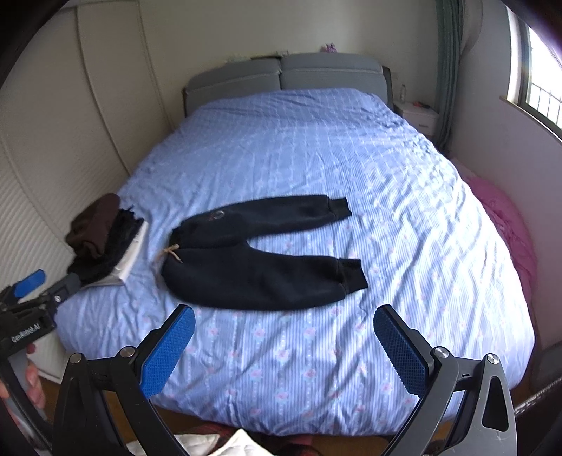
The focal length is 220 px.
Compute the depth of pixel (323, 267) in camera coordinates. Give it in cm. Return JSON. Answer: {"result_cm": 43.3}
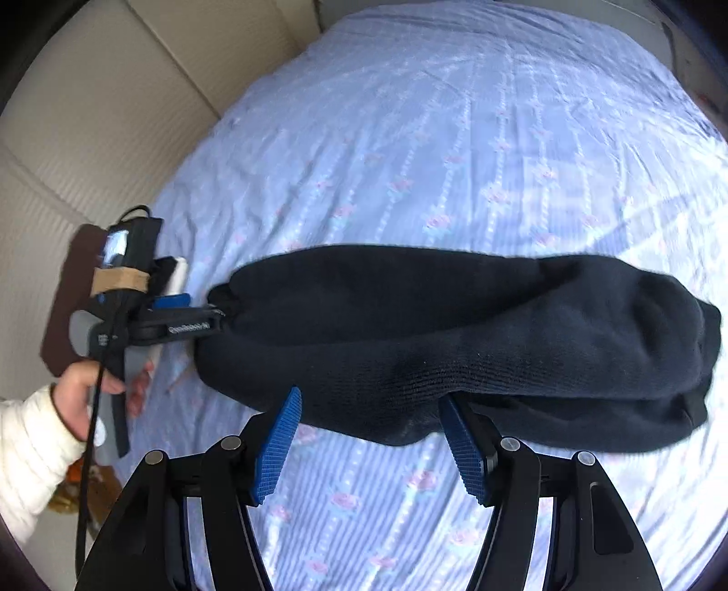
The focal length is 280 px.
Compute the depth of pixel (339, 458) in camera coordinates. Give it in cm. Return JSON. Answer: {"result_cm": 20.4}
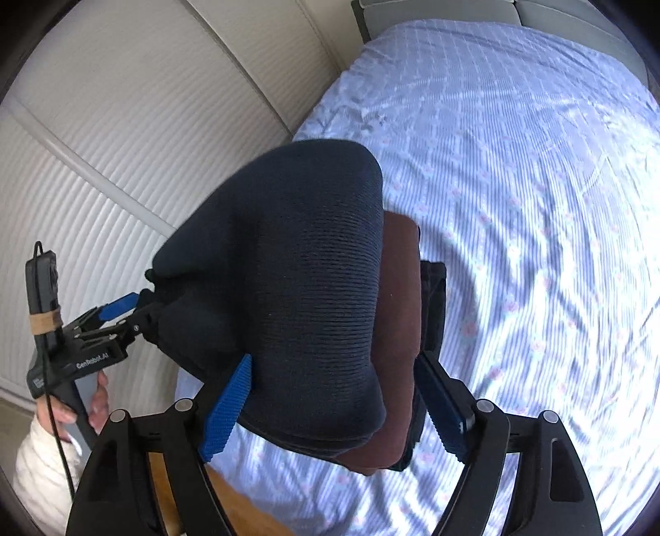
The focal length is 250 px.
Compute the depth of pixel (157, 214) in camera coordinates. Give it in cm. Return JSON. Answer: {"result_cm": 79.5}
